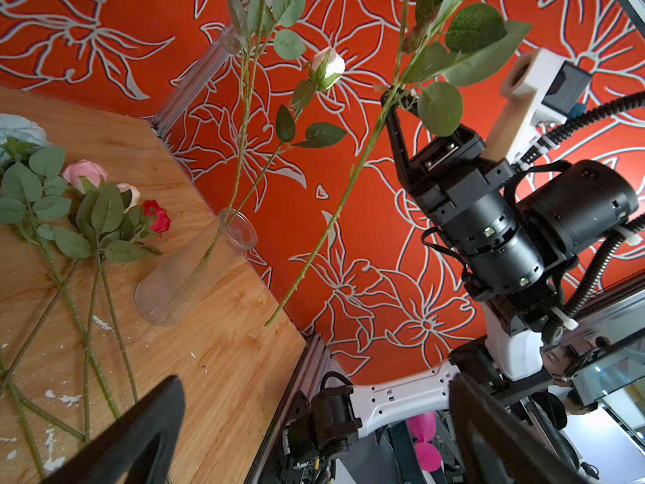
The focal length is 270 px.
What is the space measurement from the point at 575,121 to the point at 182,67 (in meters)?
0.801

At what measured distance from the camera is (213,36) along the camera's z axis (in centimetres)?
66.2

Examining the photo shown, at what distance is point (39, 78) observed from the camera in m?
0.478

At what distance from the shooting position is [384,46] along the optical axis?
0.624 m

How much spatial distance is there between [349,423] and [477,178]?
1.308ft

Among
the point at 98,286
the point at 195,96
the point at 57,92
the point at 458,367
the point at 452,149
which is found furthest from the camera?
the point at 195,96

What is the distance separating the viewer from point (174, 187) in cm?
64.8

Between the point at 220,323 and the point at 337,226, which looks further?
the point at 337,226

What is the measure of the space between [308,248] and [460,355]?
0.429 metres

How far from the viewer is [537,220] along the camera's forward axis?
244 mm

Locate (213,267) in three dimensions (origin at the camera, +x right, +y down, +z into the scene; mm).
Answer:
(-162, 34, 400)

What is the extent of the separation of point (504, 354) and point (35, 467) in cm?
56.0

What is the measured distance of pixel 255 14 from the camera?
312mm

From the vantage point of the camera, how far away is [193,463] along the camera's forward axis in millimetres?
365

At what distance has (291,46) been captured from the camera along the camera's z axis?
1.119ft

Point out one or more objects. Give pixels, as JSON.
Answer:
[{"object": "clear ribbed vase", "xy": [180, 284]}]

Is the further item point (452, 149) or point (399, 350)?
point (399, 350)

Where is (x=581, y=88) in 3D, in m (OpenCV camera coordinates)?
(0.195, -0.109, 0.207)
